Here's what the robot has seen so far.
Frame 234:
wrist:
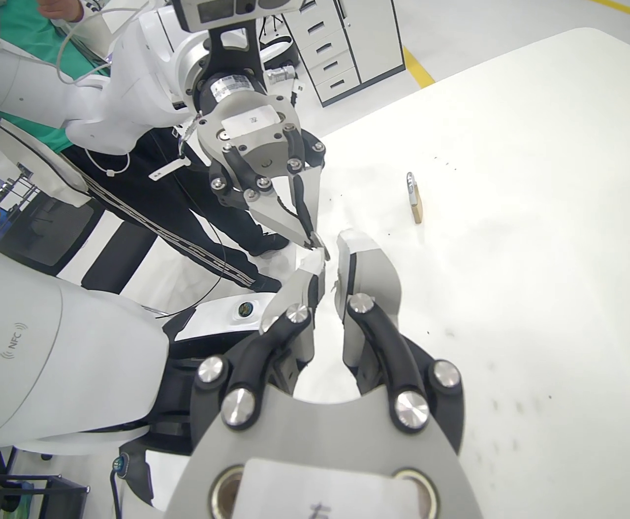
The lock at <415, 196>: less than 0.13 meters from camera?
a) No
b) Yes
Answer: a
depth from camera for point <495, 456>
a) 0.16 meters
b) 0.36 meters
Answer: a
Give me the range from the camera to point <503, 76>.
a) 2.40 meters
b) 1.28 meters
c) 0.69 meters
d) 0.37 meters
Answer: d
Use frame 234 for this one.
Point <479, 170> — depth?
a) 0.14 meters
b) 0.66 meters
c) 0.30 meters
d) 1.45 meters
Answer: c
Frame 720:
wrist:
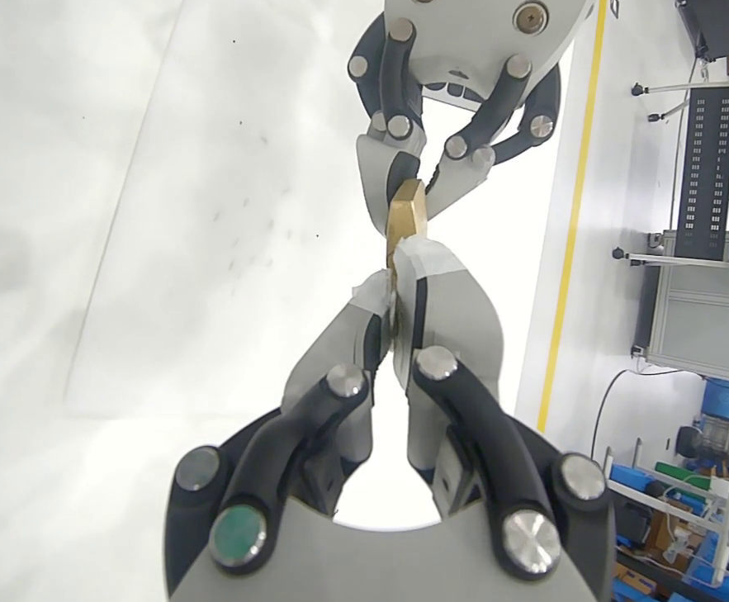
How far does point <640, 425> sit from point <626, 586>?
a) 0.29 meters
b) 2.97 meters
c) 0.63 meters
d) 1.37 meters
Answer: d
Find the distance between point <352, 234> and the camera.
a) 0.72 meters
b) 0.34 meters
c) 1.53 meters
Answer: b
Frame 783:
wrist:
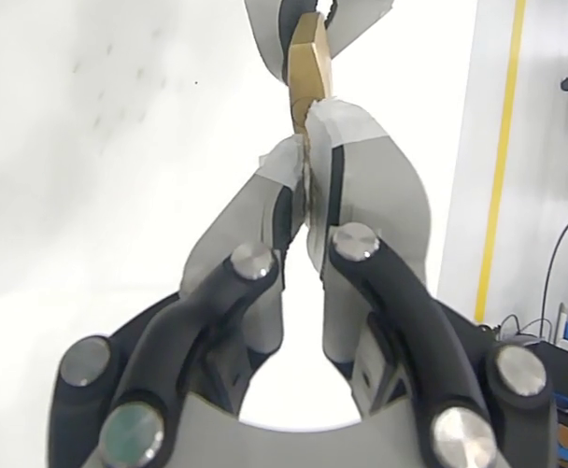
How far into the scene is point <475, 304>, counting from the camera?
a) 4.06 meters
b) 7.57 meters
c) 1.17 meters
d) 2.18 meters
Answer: d
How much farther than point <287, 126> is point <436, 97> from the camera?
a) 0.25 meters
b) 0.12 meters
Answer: b
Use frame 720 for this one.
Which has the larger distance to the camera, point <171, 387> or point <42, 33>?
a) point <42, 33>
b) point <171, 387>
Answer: b
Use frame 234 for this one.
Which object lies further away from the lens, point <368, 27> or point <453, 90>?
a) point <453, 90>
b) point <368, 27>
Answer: b
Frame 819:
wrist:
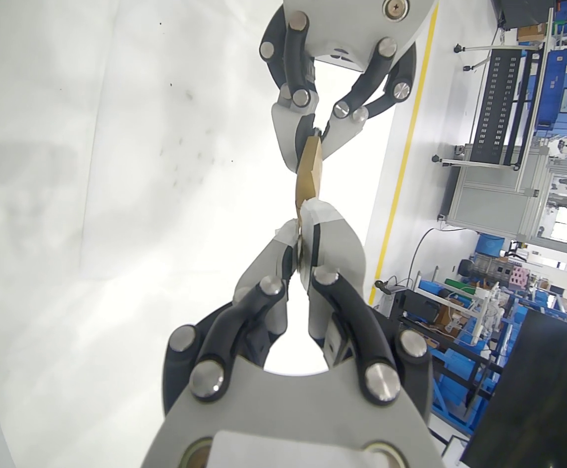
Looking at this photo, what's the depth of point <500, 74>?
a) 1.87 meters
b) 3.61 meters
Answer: a
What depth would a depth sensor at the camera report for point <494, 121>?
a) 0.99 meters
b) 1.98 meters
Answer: b
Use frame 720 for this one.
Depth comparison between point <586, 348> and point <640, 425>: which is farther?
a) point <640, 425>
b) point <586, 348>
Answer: a
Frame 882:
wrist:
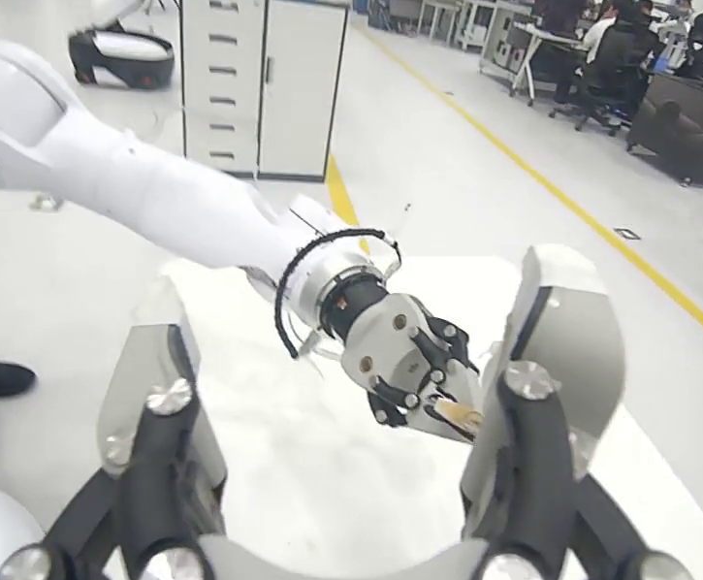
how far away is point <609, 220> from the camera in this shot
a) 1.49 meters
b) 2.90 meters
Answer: b
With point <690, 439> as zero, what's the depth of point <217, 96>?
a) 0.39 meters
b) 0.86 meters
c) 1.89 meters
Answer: b
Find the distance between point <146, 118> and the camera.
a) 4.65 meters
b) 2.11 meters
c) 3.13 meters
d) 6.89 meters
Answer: c
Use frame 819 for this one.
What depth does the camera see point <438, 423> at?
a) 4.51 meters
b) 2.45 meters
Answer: b
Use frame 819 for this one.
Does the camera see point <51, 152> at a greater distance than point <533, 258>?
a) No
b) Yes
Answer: a
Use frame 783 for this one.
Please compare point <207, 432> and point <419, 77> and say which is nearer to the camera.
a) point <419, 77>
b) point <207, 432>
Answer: b
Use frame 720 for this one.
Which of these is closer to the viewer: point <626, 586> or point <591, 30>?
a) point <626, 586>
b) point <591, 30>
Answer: b
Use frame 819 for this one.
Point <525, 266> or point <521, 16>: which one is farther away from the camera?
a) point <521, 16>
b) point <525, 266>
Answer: b
